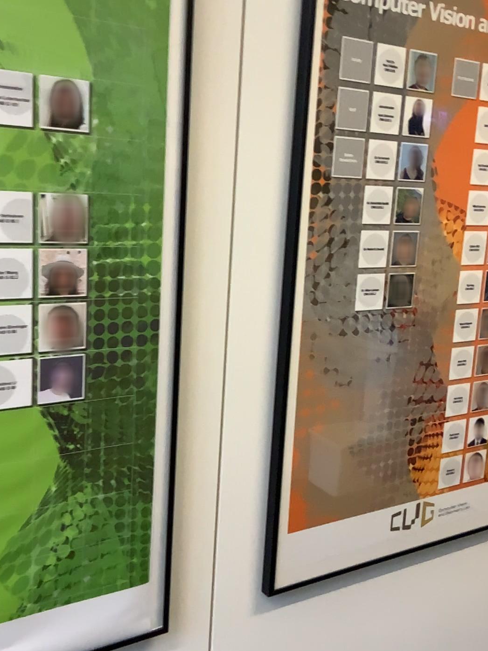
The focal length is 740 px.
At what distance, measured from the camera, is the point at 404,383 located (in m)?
1.63

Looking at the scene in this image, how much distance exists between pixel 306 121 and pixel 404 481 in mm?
843

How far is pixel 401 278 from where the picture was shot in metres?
1.55

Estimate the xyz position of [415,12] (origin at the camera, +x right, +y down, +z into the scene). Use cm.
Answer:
(33, -61, 142)

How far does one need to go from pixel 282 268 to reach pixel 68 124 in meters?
0.48

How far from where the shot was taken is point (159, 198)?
122 centimetres

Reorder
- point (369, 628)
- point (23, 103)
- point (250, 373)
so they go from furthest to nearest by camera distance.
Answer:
point (369, 628) > point (250, 373) > point (23, 103)

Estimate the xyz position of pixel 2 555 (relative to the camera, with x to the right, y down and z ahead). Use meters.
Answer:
(-0.38, 0.36, 1.19)

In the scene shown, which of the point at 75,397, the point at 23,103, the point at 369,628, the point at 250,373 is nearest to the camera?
the point at 23,103

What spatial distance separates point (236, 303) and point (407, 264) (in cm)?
41

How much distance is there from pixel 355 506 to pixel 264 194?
0.71 m

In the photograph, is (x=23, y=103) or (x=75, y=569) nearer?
(x=23, y=103)

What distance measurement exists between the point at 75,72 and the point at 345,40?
1.73 ft

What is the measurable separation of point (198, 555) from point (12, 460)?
442 millimetres

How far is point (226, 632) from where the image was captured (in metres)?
1.51

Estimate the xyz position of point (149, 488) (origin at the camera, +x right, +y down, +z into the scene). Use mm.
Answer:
(-166, 286, 1315)

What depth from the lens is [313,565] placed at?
159 centimetres

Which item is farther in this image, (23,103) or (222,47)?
(222,47)

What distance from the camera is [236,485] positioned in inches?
57.2

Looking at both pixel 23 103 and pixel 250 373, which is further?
pixel 250 373

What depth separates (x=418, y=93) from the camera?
1.48m

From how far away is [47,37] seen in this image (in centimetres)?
107

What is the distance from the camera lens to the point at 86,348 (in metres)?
1.20
